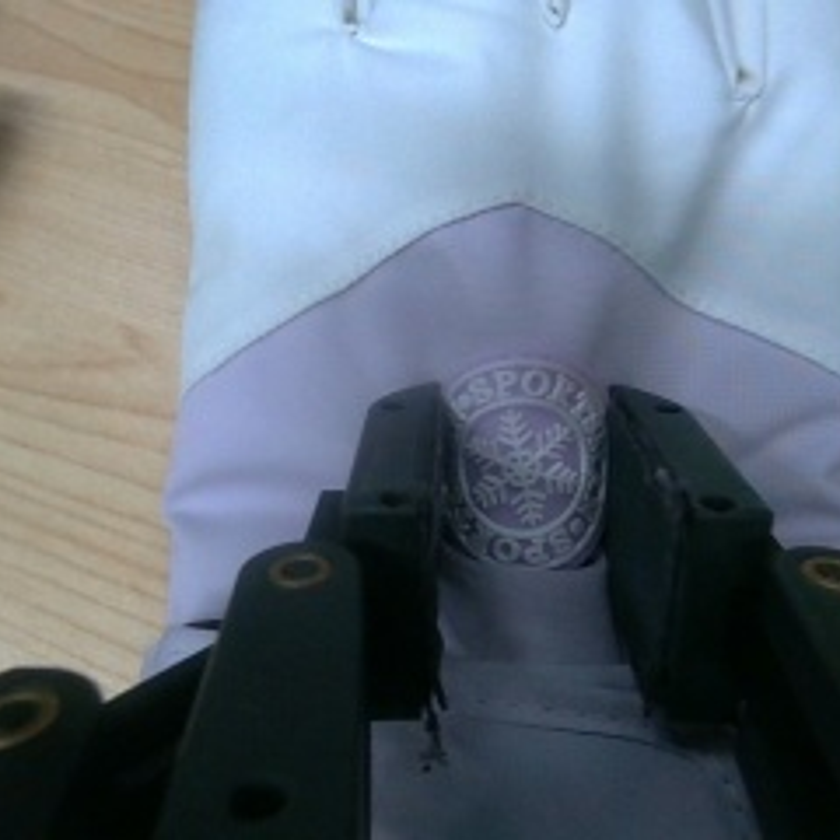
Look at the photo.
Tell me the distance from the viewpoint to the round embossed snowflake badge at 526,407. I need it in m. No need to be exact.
0.09 m
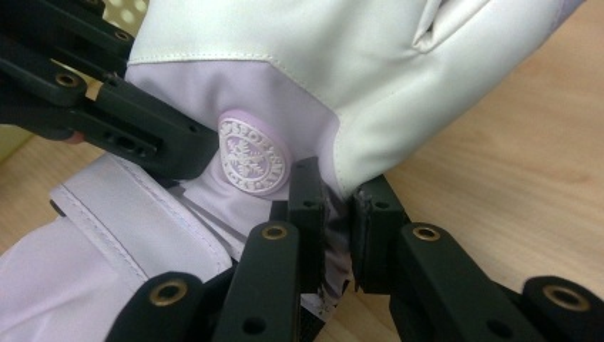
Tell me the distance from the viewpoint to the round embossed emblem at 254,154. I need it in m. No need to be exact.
0.09 m
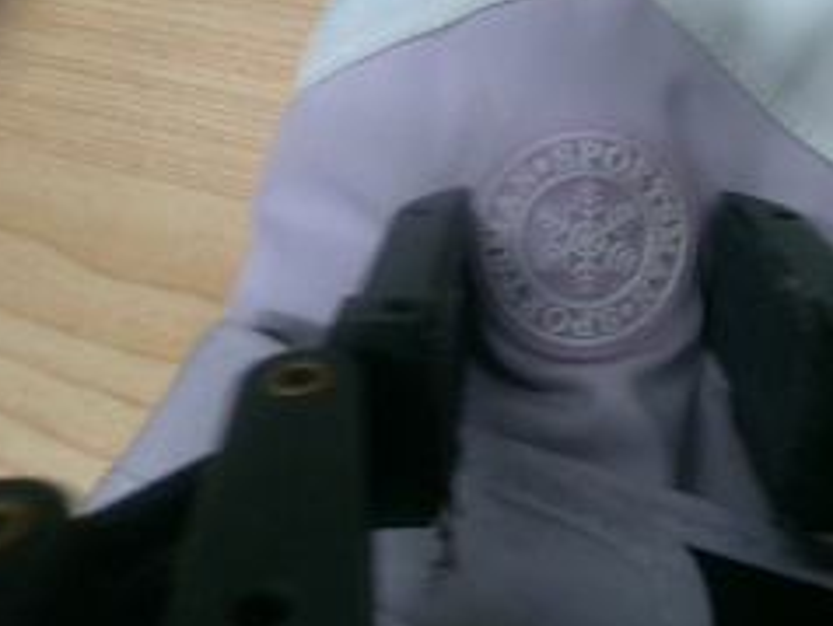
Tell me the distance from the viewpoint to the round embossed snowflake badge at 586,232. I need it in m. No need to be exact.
0.09 m
